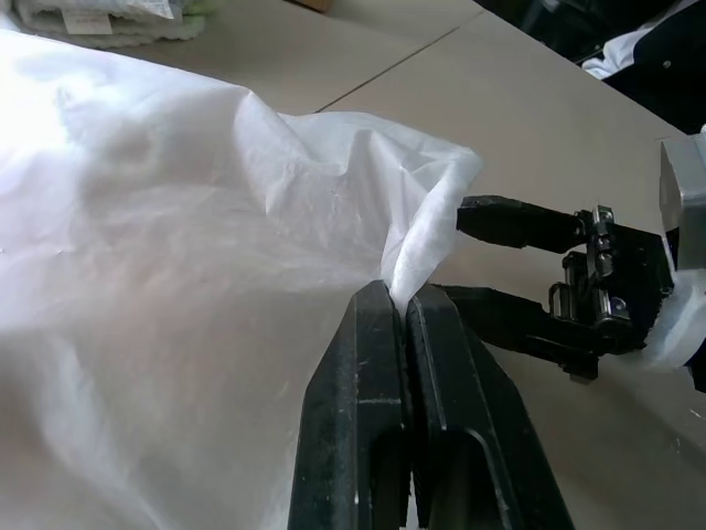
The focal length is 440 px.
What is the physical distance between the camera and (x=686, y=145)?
14.9cm

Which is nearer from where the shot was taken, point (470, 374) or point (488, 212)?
point (470, 374)

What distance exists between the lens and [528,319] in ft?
0.539

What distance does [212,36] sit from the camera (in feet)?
1.041

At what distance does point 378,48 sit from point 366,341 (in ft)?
1.296

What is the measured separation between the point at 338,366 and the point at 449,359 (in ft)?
0.055

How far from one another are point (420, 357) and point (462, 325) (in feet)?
0.034

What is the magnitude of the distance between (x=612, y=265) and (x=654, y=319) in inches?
0.98

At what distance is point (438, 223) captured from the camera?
0.094 meters

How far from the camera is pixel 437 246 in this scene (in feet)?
0.294

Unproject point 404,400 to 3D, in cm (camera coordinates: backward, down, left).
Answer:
(-6.2, 1.9, -0.7)

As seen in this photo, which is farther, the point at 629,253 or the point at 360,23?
the point at 360,23

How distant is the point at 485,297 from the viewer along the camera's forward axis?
163 millimetres

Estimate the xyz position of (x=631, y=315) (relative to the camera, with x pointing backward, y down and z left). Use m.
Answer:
(-0.160, 0.018, -0.103)

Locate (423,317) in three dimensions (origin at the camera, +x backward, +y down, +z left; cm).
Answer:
(-7.4, 0.9, -1.2)

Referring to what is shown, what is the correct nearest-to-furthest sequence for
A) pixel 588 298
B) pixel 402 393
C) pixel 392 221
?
pixel 402 393
pixel 392 221
pixel 588 298

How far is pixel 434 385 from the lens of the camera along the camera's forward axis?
0.062 metres

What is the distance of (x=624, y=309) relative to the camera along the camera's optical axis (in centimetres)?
15.9

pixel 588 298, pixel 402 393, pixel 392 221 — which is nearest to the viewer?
pixel 402 393

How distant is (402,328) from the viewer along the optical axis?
0.253ft

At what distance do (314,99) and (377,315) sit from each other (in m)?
0.275
